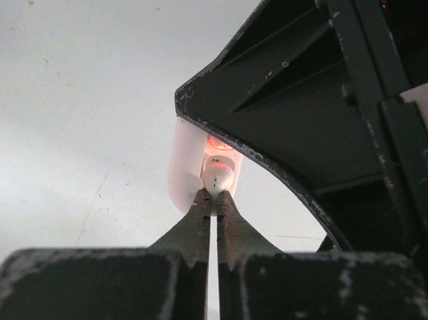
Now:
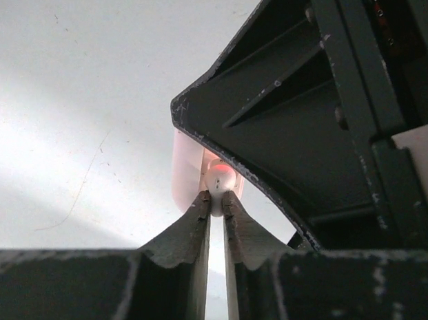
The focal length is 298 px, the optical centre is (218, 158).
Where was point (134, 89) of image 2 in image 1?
[131, 129]
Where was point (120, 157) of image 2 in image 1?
[120, 201]
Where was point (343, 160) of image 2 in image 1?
moved
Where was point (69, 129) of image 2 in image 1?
[64, 175]
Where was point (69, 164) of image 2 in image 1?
[65, 213]
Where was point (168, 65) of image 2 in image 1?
[166, 101]
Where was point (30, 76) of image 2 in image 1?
[20, 123]
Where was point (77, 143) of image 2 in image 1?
[73, 190]
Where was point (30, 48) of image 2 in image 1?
[20, 95]
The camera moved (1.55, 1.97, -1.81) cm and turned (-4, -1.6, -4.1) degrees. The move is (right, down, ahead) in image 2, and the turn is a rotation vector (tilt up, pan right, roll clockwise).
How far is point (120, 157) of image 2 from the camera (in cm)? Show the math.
Same point in image 1: (120, 201)
Lens distortion: small
Without the rotation = (120, 201) rotated by (4, 1.6, 4.1) degrees = (128, 173)
Parallax in y = 173 - 157 = 16 px
Pixels from centre = 173 - 158 = 15 px
Depth = (focal length · move down - pixels from centre · move ahead) / parallax = (298 · 1.97 - 15 · (-1.81)) / 16 = (587.06 - (-27.15)) / 16 = 614.21 / 16 = 38.4 cm
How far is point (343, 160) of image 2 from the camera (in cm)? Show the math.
Same point in image 1: it moved, so can't triangulate
Depth ≈ 7.3 cm
